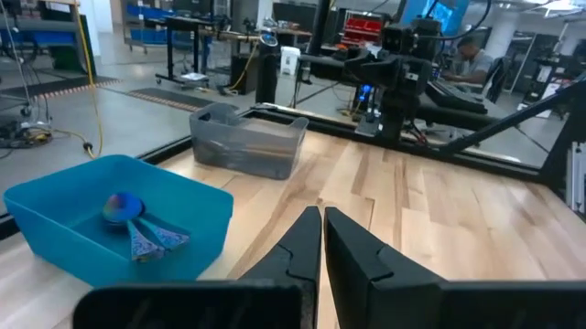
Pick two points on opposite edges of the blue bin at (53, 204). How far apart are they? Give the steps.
Actual size: about 19.3 cm
Edges: (20, 228), (231, 211)
Size in pixels = sqrt((231 - 20)^2 + (228 - 211)^2) = 212 px
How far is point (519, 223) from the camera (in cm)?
49.2
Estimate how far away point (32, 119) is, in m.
2.638
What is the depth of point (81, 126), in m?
2.713
